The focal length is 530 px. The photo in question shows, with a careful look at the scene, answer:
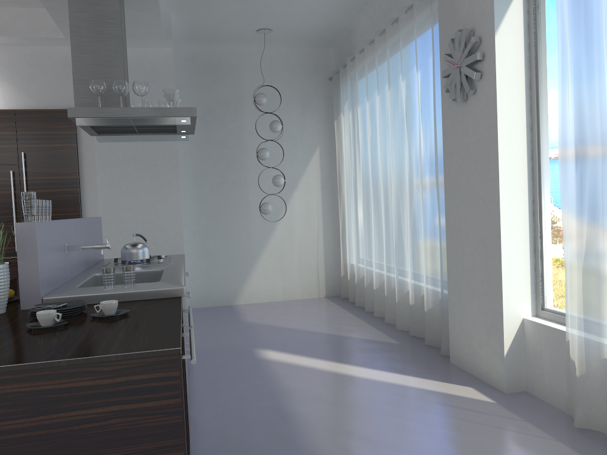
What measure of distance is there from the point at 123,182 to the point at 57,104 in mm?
1101

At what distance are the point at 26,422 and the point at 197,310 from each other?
528 cm

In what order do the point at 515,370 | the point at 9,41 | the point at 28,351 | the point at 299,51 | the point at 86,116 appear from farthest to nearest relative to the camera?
the point at 299,51 → the point at 9,41 → the point at 86,116 → the point at 515,370 → the point at 28,351

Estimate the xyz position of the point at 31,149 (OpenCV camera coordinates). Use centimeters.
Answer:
(-297, -86, 573)

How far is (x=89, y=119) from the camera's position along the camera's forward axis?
12.5 feet

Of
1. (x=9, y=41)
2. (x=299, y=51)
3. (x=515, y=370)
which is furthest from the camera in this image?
(x=299, y=51)

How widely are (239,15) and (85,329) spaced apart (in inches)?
186

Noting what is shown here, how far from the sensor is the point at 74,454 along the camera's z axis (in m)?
1.74

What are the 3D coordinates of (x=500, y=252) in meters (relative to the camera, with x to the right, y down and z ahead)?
(1.31, 0.16, 3.49)

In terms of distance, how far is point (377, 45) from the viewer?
5523 millimetres

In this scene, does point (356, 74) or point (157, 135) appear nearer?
point (157, 135)

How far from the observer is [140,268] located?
12.7 feet

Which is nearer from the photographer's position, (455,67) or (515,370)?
(515,370)

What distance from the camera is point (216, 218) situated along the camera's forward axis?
711 centimetres

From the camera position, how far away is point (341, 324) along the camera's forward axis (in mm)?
5755

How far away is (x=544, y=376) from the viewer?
3351 millimetres

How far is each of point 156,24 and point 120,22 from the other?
49.7 inches

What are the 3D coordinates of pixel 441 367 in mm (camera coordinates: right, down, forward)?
(1082, 1101, 4127)

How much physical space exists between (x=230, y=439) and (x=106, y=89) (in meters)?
2.66

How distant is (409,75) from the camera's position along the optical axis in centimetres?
487

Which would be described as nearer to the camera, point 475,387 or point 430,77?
point 475,387

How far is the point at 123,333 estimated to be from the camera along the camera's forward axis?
6.77 feet

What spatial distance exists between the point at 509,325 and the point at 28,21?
5441 mm
